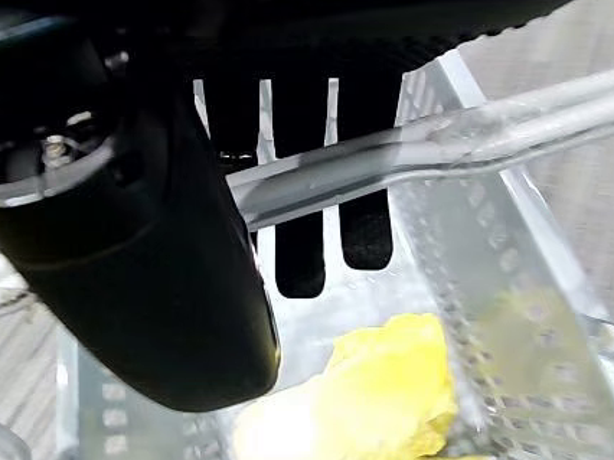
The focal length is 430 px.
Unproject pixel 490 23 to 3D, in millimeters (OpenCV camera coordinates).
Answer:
(27, -30, 65)

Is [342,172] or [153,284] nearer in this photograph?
[153,284]

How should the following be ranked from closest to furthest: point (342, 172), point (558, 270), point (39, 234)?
1. point (39, 234)
2. point (342, 172)
3. point (558, 270)

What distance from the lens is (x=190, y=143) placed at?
0.062m

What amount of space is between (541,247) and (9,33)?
227mm

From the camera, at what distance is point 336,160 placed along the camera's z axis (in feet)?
0.350

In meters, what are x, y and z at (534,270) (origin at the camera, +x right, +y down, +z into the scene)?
(0.113, 0.020, 0.232)

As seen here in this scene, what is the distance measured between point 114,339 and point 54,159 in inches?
1.15

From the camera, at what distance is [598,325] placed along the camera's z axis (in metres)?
0.205

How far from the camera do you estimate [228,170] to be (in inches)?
4.71

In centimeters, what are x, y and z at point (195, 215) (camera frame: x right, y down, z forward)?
(-1.7, -0.2, 6.4)

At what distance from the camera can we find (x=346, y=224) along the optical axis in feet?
0.417

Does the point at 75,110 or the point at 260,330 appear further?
the point at 260,330

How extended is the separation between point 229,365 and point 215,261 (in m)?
0.021

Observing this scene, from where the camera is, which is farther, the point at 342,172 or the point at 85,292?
the point at 342,172

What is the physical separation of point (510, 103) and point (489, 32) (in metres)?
0.063

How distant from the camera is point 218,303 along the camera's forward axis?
0.230 feet

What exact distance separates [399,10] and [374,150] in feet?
0.167

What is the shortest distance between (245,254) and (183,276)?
0.014m

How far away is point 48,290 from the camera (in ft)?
0.194

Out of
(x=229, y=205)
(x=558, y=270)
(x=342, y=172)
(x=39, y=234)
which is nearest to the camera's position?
(x=39, y=234)

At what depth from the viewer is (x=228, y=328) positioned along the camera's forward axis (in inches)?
2.89

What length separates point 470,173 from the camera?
12.0 centimetres
